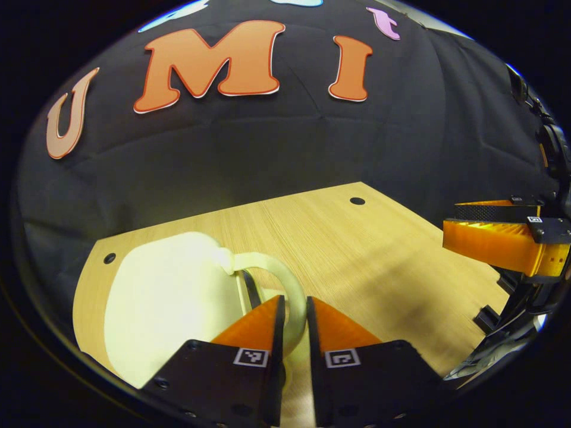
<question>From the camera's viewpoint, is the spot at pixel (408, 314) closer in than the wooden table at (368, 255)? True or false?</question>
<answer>True.</answer>
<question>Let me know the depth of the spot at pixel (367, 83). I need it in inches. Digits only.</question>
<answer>17.4</answer>
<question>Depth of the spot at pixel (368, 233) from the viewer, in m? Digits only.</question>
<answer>0.463</answer>
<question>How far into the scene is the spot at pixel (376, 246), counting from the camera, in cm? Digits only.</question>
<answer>41.6</answer>
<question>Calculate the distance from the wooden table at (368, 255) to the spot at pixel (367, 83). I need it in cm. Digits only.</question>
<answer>60.9</answer>
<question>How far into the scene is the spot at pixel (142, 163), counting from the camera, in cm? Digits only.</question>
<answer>39.4</answer>
